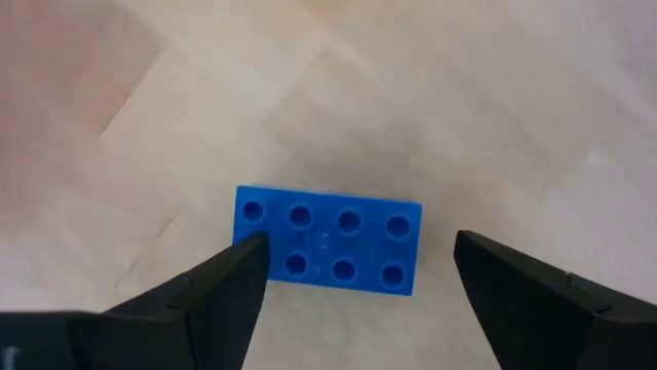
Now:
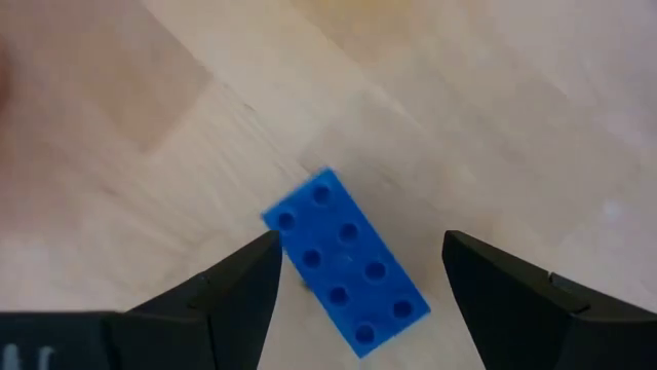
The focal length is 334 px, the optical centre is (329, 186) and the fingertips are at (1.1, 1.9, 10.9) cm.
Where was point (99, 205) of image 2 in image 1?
[57, 193]
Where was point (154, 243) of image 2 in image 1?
[119, 227]
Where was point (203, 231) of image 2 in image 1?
[170, 211]
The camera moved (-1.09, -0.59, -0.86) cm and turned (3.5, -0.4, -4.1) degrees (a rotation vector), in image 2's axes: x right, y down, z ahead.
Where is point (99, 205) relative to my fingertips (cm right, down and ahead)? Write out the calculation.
In image 1: (57, 193)
Lens distortion: small
Corrected for the turn = (57, 193) rotated by (-3.5, 0.4, 4.1) degrees = (60, 194)
Parallax in x = 60 − 99 = -39 px
Pixels from centre = 60 − 329 = -269 px
Depth = (focal length × move right − pixels from centre × move ahead) / parallax = (334 × (-1.09) − (-269) × (-0.86)) / (-39) = (-364.06 − 231.34) / (-39) = -595.4 / (-39) = 15.3 cm
Right of the camera ≈ -10.7 cm
Down from the camera ≈ 0.8 cm
Offset = (right, down, depth) − fingertips = (-10.7, 0.8, 15.3) − (1.1, 1.9, 10.9) = (-11.8, -1.1, 4.4) cm
Between the fingers? no
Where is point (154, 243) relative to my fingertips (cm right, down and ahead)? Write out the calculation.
In image 1: (119, 227)
Lens distortion: small
Corrected for the turn = (119, 227) rotated by (-3.5, 0.4, 4.1) degrees = (117, 232)
Parallax in x = 117 − 154 = -37 px
Pixels from centre = 117 − 329 = -212 px
Depth = (focal length × move right − pixels from centre × move ahead) / parallax = (334 × (-1.09) − (-212) × (-0.86)) / (-37) = (-364.06 − 182.32) / (-37) = -546.38 / (-37) = 14.8 cm
Right of the camera = (x − centre x) × depth / focal length = (154 − 329) × 14.8 / 334 = -7.8 cm
Down from the camera = (y − centre y) × depth / focal length = (243 − 186) × 14.8 / 334 = 2.5 cm
Offset = (right, down, depth) − fingertips = (-7.8, 2.5, 14.8) − (1.1, 1.9, 10.9) = (-8.9, 0.6, 3.9) cm
Between the fingers? no
